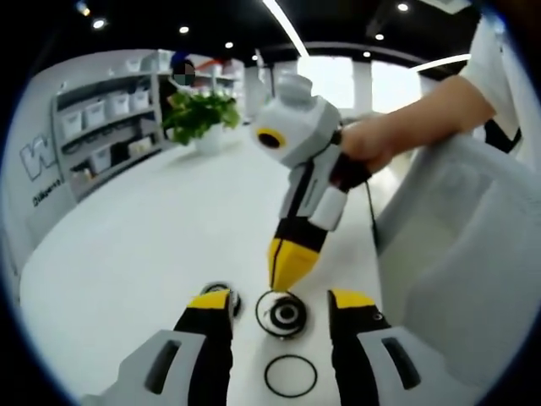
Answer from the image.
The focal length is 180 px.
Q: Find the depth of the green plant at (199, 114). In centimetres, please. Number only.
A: 61.1
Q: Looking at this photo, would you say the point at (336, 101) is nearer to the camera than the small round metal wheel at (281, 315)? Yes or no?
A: no
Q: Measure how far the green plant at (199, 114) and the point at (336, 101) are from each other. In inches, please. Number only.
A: 182.9
